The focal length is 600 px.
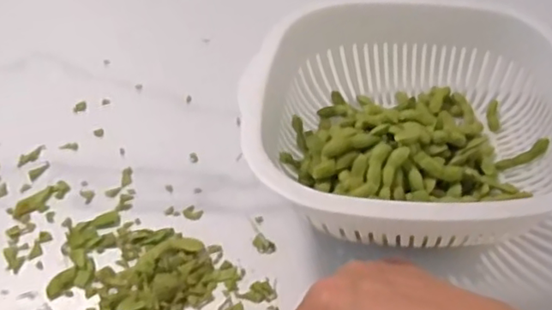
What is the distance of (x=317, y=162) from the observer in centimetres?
43.7

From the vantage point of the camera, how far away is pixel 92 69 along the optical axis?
61.1cm

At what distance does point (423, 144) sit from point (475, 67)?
0.121 m

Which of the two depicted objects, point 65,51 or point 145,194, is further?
point 65,51

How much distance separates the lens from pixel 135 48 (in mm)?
633

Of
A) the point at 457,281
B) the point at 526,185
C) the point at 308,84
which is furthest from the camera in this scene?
the point at 308,84

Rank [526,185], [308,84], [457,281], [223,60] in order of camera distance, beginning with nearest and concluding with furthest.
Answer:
1. [457,281]
2. [526,185]
3. [308,84]
4. [223,60]

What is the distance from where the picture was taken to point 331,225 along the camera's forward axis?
39.4 centimetres

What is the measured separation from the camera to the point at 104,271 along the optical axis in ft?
1.457

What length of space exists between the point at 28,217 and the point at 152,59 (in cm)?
19.7

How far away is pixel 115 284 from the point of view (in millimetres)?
437

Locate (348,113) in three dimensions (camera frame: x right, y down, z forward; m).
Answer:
(0.062, -0.035, 0.509)

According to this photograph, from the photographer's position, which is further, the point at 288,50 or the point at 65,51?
the point at 65,51

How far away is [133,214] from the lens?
47.9 cm

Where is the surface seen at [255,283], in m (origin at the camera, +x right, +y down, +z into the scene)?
(-0.010, 0.085, 0.421)

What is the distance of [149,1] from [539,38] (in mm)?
428

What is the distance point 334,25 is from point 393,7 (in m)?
0.053

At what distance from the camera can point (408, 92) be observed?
54.1 cm

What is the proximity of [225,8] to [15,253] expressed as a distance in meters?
0.330

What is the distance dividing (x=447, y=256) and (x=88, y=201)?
0.882 ft

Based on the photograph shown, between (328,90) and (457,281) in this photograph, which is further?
(328,90)

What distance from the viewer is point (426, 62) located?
1.738 ft

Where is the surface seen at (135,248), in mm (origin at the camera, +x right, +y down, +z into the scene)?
(-92, 64, 455)
